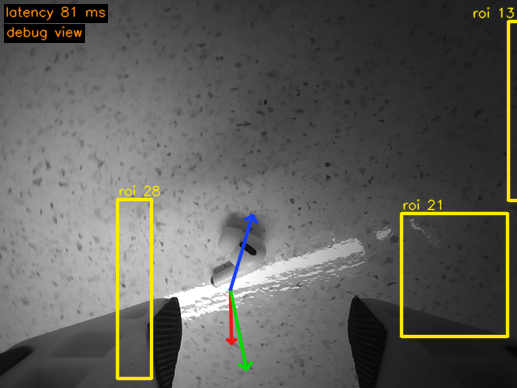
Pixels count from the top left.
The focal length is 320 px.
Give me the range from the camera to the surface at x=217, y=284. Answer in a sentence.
It's 15cm away.
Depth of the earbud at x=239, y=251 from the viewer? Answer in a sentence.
The earbud at x=239, y=251 sits about 14cm away.
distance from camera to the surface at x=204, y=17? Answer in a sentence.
I'd estimate 12cm.
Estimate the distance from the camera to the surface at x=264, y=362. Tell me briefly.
16cm, roughly.
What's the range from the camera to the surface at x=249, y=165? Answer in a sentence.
I'd estimate 13cm.
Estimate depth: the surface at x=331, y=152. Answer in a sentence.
The camera is 13cm from the surface at x=331, y=152.
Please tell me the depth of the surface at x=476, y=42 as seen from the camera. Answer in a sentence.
The camera is 11cm from the surface at x=476, y=42.
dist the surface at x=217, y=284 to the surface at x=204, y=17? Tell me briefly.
Looks like 11cm.
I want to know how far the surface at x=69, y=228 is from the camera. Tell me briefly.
About 15cm from the camera.
